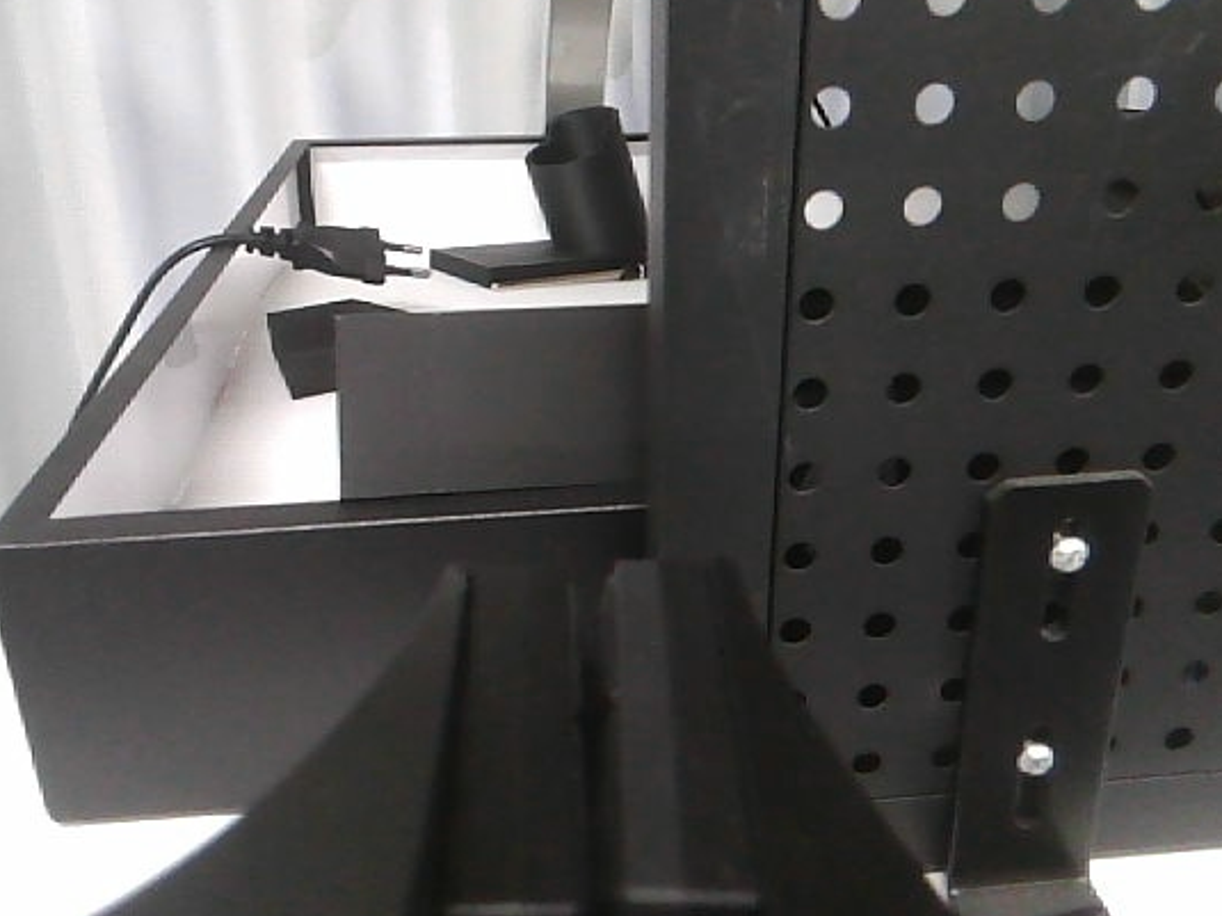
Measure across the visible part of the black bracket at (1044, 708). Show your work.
True size ≈ 2.9 cm
Endpoints: (963, 703), (1113, 714)
Size in the image = √((1113 - 963)² + (714 - 703)²) = 150 px
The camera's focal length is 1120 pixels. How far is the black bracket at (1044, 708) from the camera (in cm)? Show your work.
Depth = focal length × true size / size in the image = 1120 × 2.9 / 150 = 21.7 cm
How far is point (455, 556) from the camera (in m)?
0.23
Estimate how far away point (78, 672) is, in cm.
23.1
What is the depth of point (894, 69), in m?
0.17
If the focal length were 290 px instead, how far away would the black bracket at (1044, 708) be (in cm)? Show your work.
Depth = focal length × true size / size in the image = 290 × 2.9 / 150 = 5.6 cm
